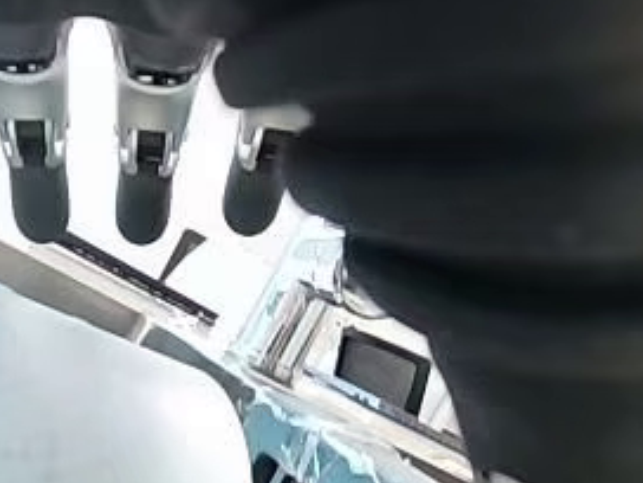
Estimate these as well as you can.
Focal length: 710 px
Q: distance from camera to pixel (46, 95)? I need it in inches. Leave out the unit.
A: 5.5
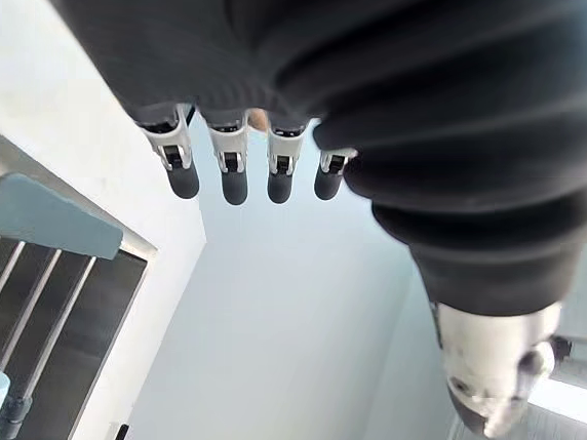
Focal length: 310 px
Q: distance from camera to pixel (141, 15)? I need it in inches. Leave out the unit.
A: 2.7
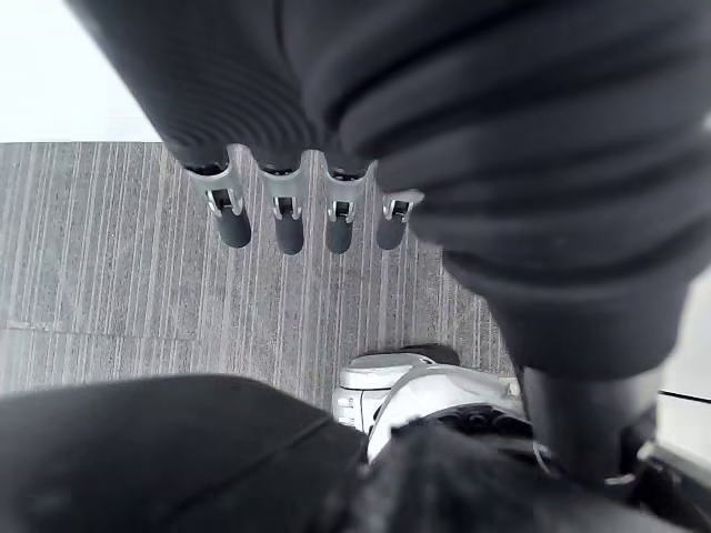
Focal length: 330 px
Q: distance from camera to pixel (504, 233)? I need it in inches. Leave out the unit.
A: 2.5
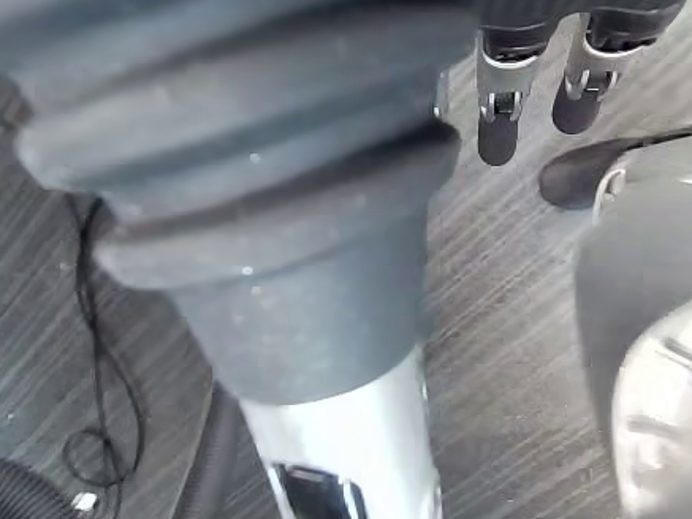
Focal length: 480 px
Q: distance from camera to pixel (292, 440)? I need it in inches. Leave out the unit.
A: 2.4
